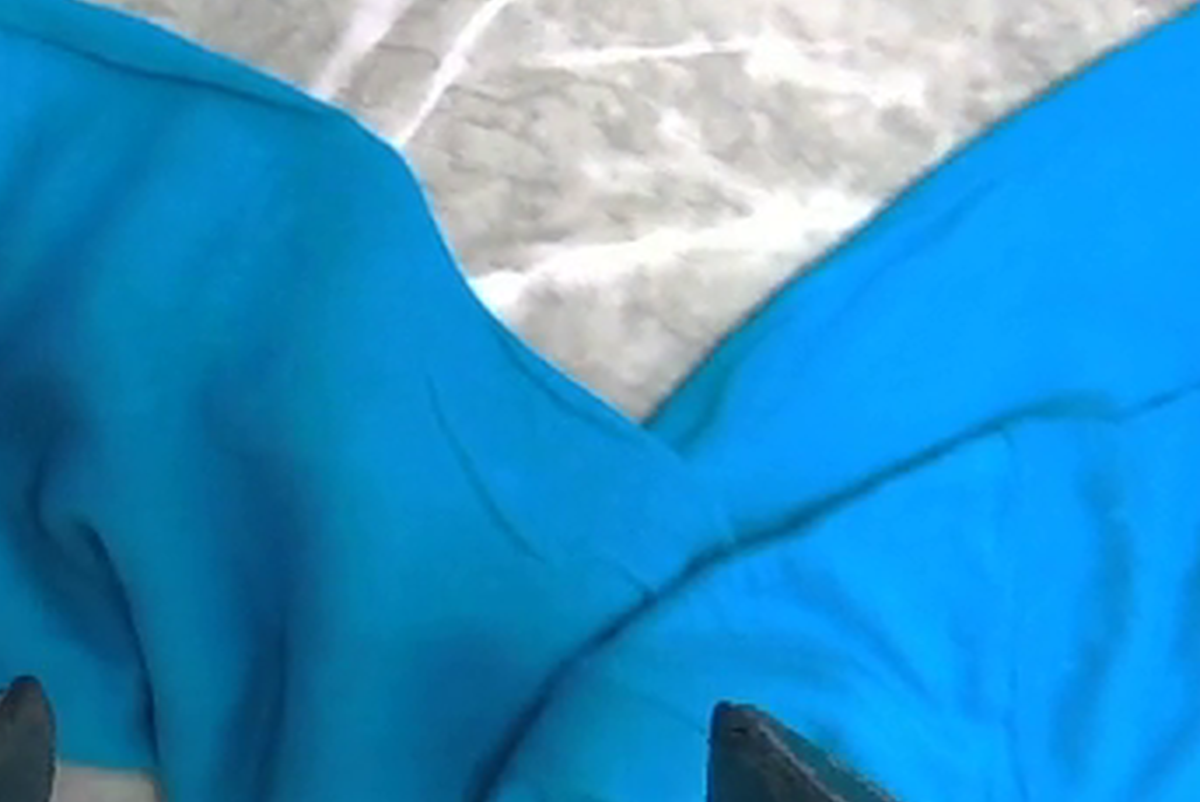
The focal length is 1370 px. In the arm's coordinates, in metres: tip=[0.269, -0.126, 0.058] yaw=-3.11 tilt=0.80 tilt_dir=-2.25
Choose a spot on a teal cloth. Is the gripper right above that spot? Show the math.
Teal cloth: pixel (1107, 502)
Where the gripper would land: (231, 629)
Gap right in the picture ≈ 0.209 m
Gap up in the picture ≈ -0.014 m (measured parallel to the ground, though from here the point appears above the landing spot)
Picture right, in the arm's axes = (cos(yaw), sin(yaw)) = (cos(-3.11), sin(-3.11)) = (-1.000, -0.032)
Picture up, in the arm's axes = (-sin(yaw), cos(yaw)) = (0.032, -1.000)
Move = gap right · picture right + gap up · picture up = 0.209 · (-1.000, -0.032) + (-0.014) · (0.032, -1.000) = (-0.209, 0.007) m
Goal = tip + move = (0.269, -0.126) + (-0.209, 0.007) = (0.060, -0.119) m
Distance to move = √((-0.209)² + 0.007²) = 0.209 m
Lined up (within 0.02 m)? 0.209 ≥ 0.02, so no
